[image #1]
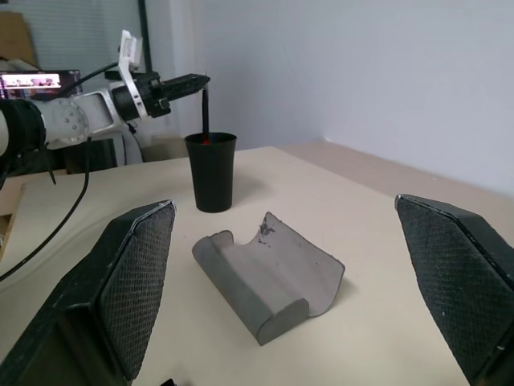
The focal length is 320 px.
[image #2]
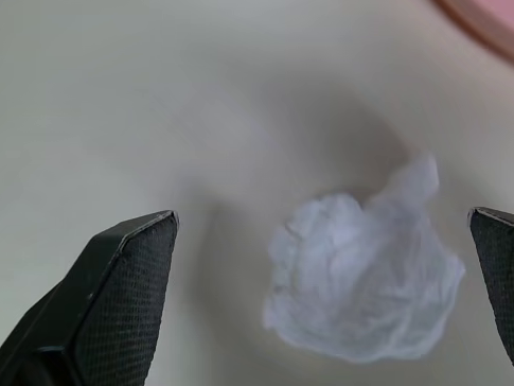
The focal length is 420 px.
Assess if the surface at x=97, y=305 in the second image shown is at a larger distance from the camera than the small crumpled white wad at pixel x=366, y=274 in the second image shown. No
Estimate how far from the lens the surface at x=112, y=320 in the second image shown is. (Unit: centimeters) 6.7
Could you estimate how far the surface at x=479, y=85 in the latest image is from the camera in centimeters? 14.2
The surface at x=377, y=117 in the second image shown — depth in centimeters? 13.9
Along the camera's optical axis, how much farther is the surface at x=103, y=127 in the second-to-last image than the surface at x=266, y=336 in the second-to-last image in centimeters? 16.3
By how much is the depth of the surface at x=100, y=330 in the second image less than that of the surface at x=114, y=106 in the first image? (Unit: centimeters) 37.0
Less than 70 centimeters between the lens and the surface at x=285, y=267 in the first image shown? Yes
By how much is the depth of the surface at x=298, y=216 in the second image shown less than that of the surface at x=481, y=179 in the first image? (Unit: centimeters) 49.5
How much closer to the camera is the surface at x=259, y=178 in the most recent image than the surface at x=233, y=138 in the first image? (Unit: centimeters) 37.2
